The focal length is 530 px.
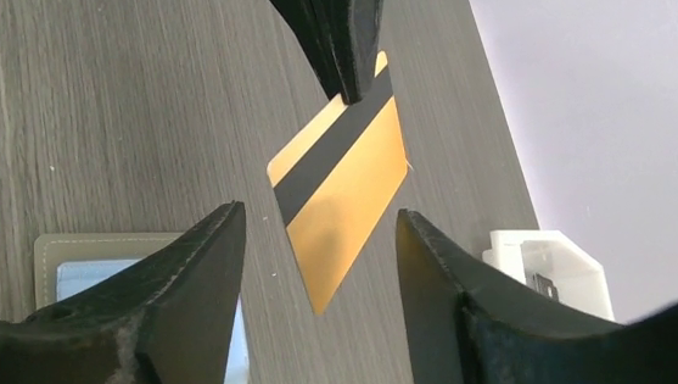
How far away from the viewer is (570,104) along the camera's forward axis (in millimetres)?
739

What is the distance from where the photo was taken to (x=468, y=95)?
67.4 centimetres

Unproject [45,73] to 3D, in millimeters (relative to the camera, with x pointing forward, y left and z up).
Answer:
(239, 138, 55)

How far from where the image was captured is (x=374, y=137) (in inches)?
7.36

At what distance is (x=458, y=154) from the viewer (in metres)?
0.591

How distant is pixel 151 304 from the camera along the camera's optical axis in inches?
3.10

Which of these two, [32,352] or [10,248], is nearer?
[32,352]

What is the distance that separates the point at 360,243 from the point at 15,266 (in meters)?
0.141

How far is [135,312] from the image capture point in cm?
7.4

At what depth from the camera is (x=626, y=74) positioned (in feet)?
2.287

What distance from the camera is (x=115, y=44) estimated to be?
0.273 metres

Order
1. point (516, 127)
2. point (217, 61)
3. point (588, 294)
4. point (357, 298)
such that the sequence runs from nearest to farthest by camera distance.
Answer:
point (217, 61) → point (357, 298) → point (588, 294) → point (516, 127)

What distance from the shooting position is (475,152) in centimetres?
63.7

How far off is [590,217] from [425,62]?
0.331 metres

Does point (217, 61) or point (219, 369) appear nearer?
point (219, 369)

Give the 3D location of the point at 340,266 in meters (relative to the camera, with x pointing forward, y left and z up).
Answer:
(0.170, 0.000, -0.023)

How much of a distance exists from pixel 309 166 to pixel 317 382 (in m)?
0.213

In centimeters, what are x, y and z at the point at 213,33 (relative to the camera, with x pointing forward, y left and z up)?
(33.4, 8.2, 10.3)

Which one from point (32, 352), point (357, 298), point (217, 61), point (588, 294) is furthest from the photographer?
point (588, 294)

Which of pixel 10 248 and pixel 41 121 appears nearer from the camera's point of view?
pixel 10 248

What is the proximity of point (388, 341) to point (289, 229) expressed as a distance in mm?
273

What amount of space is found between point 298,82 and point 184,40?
0.339 ft

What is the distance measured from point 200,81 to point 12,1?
0.107 m
